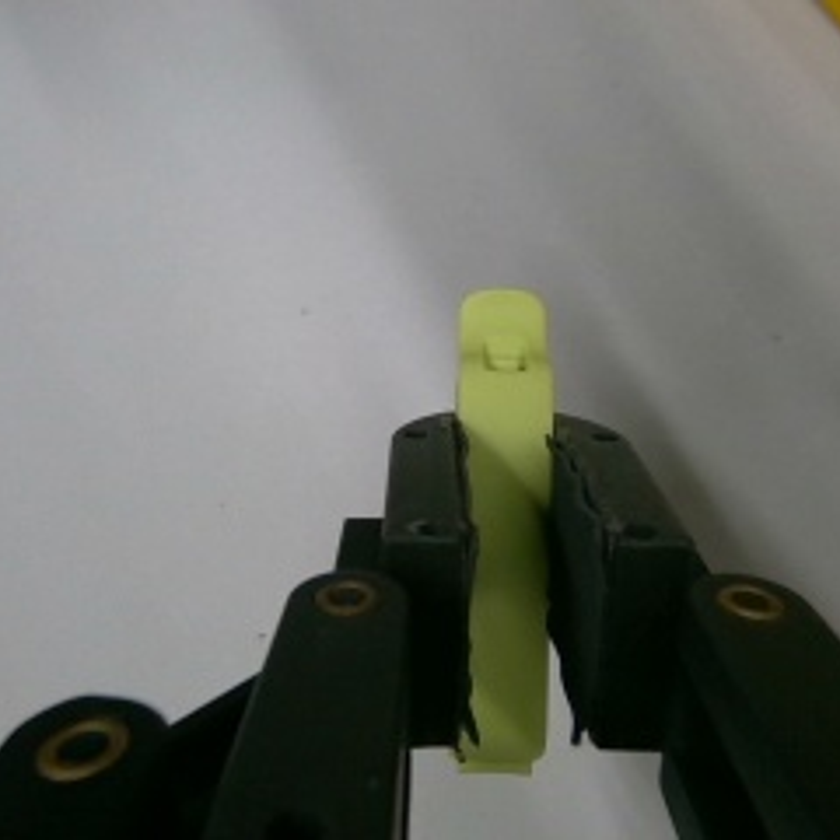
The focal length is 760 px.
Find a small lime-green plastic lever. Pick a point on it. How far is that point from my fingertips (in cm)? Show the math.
Where the fingertips would meet: at (485, 464), depth ≈ 11.2 cm
Small lime-green plastic lever: at (505, 400), depth ≈ 8.9 cm
Forward = object depth − fingertip depth = 8.9 − 11.2 = -2.3 cm
Right of the fingertips ≈ 0.0 cm
Down from the fingertips ≈ -0.9 cm
Total distance = √(forward² + right² + down²) = √((-2.3)² + 0.0² + (-0.9)²) = 2.5 cm
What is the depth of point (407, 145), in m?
0.187
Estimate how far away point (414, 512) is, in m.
0.076
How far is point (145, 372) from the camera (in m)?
0.181
